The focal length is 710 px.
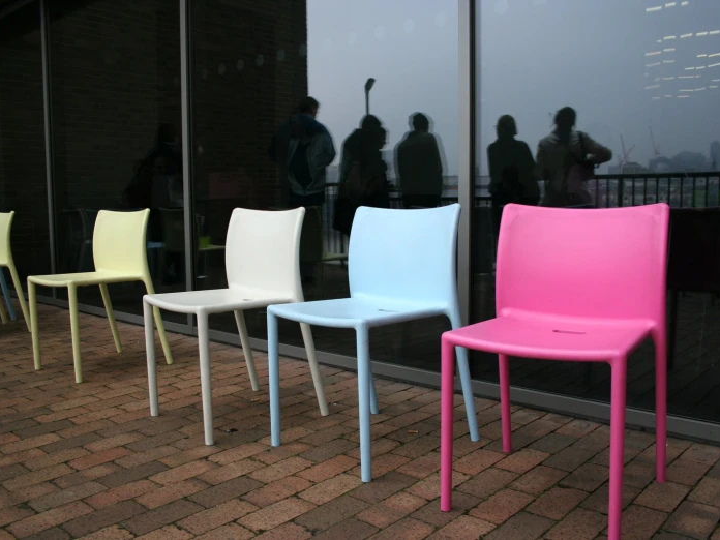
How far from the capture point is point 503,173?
3078 mm

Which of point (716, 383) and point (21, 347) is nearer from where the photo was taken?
point (716, 383)

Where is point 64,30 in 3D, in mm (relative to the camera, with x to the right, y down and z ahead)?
(-2396, -1943, 5731)

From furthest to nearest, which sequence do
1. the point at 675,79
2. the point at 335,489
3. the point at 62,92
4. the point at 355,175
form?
the point at 62,92 → the point at 355,175 → the point at 675,79 → the point at 335,489

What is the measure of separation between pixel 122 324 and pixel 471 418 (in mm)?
3346

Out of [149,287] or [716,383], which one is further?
[149,287]

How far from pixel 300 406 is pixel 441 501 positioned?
1.17 meters

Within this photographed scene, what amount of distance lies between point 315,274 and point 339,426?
125 cm

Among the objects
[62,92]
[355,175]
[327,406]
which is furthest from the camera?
[62,92]

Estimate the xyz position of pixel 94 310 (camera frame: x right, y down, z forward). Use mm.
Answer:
(-2116, 326, 5636)

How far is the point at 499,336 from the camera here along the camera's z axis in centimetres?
204

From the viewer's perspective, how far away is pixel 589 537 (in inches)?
73.2

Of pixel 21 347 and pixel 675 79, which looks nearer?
pixel 675 79

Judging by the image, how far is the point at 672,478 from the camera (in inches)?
89.0

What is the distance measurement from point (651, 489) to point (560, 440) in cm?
48

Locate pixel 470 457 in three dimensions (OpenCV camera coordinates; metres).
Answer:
(0.38, 0.65, 2.46)

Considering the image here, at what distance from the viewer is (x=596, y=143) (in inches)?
110

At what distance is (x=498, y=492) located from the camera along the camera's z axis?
215cm

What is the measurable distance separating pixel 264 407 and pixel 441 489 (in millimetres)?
1222

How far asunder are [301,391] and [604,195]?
5.26 ft

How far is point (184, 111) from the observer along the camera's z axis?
181 inches

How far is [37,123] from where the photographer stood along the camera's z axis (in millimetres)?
6072

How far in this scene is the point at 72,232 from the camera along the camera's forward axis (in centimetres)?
584
